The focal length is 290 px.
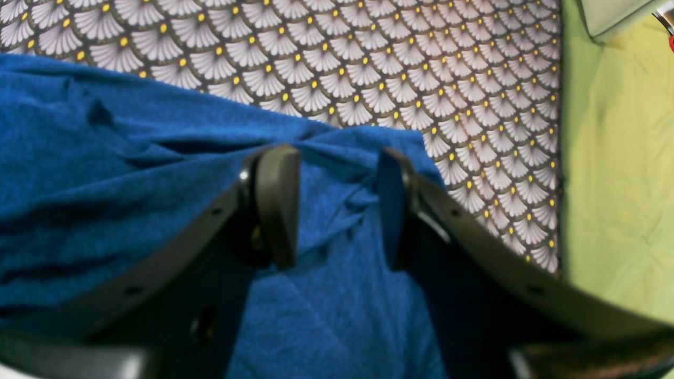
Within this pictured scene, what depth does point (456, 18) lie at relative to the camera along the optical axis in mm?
305

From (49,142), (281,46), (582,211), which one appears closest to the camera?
(49,142)

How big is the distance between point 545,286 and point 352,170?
16.2 centimetres

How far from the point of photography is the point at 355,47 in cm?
25.7

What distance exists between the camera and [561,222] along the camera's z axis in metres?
0.280

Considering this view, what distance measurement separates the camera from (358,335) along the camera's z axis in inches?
7.96

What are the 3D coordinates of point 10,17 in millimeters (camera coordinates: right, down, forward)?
(-212, -112, 183)

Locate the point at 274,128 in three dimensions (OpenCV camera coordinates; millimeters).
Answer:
(-46, -45, 217)

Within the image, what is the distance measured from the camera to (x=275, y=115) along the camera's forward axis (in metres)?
0.219

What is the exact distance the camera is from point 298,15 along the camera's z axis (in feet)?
0.816

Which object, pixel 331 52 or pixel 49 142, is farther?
pixel 331 52

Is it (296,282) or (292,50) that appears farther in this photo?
(292,50)

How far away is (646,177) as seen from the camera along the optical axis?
0.327 m

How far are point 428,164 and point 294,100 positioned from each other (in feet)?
0.377

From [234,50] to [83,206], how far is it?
0.485 ft

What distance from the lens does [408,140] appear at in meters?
0.200

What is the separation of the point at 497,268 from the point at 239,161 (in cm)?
15.9

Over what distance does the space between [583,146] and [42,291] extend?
1.492ft

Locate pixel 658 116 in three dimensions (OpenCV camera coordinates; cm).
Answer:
(41.2, -9.3, 36.2)

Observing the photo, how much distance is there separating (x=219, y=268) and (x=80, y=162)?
148 millimetres

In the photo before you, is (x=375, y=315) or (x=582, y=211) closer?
(x=375, y=315)

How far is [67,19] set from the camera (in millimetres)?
193

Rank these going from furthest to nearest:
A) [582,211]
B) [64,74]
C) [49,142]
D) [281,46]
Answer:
[582,211] > [281,46] > [64,74] > [49,142]
